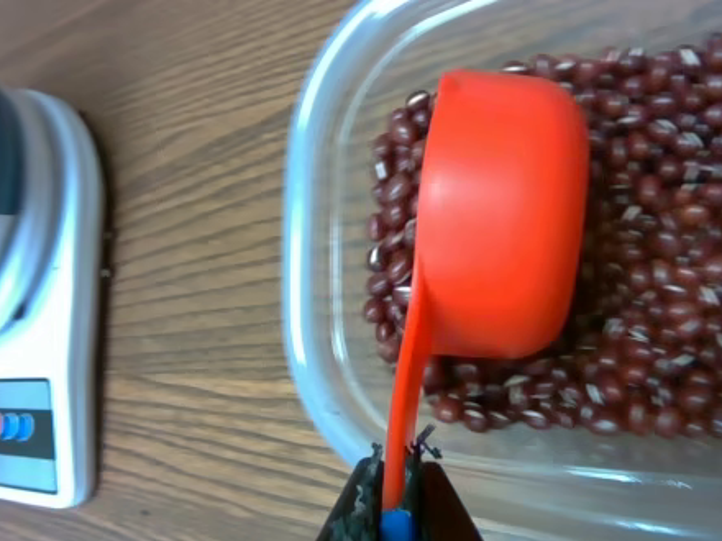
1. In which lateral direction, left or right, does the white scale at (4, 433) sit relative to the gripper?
left
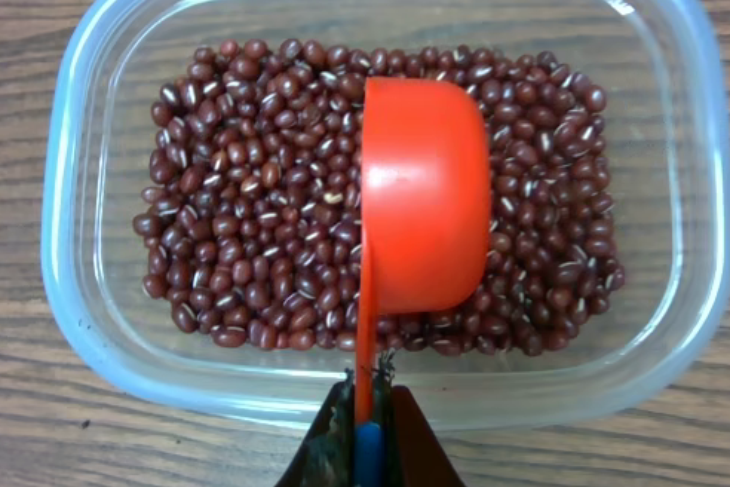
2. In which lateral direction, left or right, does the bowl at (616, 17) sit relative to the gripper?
right
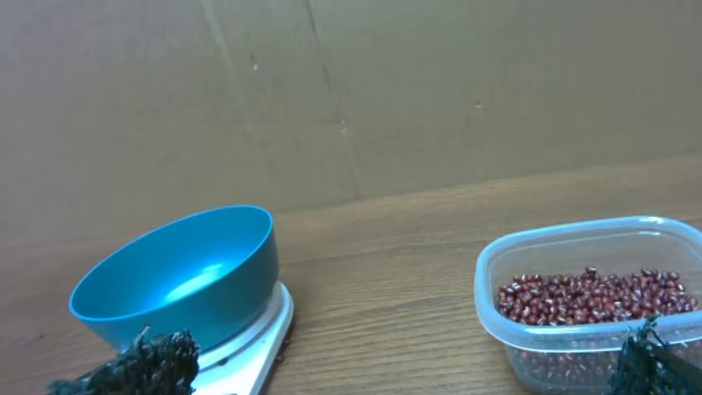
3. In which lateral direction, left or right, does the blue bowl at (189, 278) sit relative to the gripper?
left
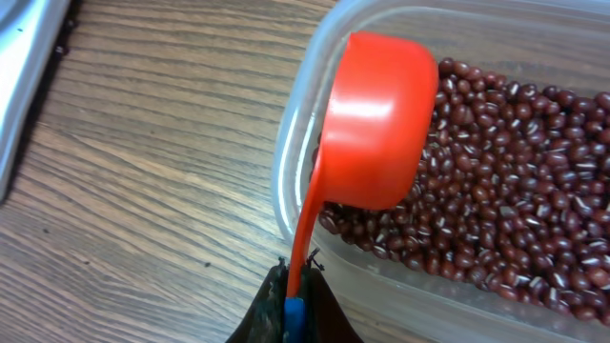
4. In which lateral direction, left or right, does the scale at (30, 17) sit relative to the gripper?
left
